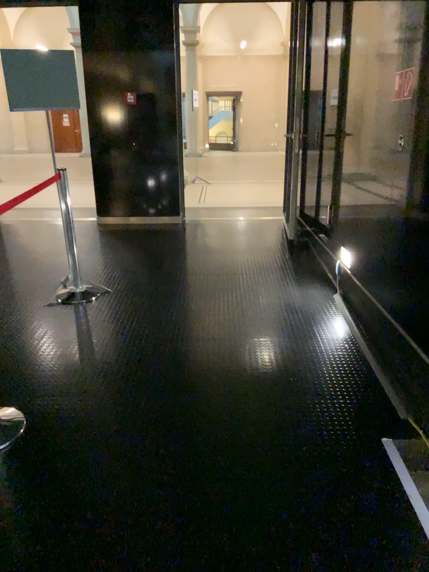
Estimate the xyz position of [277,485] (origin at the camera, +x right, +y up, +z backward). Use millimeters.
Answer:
(265, -858, -1990)

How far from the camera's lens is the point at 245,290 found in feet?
13.0

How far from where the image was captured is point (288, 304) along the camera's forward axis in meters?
3.66

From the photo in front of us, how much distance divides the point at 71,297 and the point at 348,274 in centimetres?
216

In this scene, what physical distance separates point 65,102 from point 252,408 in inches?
99.1

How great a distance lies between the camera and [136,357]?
2939 millimetres

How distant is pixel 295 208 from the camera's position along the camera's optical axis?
485cm

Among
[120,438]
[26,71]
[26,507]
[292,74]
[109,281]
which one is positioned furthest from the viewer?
[292,74]

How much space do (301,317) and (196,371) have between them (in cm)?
101

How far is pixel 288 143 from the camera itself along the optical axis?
4.75 metres

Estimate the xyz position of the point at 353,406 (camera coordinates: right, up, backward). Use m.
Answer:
(0.71, -0.65, -2.43)

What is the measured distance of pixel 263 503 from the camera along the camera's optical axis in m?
1.86

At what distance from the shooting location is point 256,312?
3.53 meters

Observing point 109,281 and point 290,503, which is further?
point 109,281

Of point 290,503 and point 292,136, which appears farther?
point 292,136

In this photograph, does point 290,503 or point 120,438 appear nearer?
point 290,503

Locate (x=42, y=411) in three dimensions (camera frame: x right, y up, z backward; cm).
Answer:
(-87, -67, -243)

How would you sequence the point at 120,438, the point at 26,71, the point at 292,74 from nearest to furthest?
1. the point at 120,438
2. the point at 26,71
3. the point at 292,74

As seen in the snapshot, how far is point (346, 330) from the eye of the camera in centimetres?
322

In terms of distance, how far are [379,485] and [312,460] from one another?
0.29 m

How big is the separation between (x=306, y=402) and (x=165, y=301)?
1.61 meters

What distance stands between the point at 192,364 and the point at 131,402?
0.47 metres

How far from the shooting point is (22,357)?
2.96m
